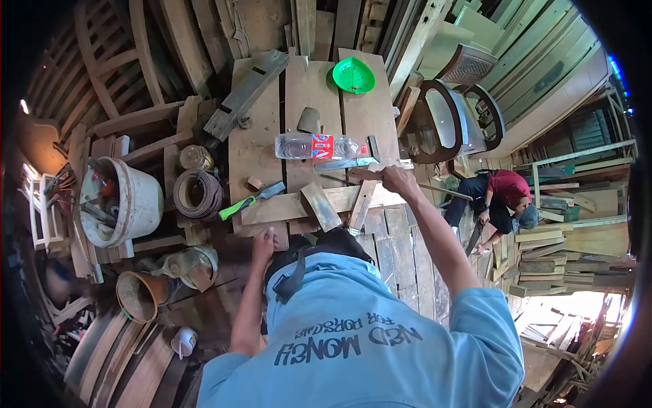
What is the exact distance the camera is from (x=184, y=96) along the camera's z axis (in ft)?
2.438

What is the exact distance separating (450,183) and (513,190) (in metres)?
0.594

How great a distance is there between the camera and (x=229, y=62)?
695mm

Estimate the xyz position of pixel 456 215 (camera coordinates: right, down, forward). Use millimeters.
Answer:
(1054, 53, 1422)

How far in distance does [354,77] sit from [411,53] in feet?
1.426

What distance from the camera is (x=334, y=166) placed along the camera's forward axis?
29.05 inches

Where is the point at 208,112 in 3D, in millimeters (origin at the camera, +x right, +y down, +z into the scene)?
(-512, -428, 755)

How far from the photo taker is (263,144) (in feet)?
2.332

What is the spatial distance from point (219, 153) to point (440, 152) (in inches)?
50.78

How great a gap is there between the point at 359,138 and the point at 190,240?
0.845 meters

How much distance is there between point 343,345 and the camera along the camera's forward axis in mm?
206

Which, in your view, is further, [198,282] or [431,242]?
[198,282]

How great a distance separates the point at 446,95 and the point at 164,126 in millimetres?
1604

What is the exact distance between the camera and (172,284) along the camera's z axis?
942 millimetres

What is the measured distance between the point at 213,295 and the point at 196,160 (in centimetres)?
107.7

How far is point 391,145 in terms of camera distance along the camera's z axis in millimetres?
785

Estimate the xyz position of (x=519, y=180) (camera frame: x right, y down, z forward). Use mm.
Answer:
(1504, -214, 1052)

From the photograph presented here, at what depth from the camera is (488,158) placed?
171.7 centimetres

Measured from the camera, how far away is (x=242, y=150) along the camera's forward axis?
690 millimetres
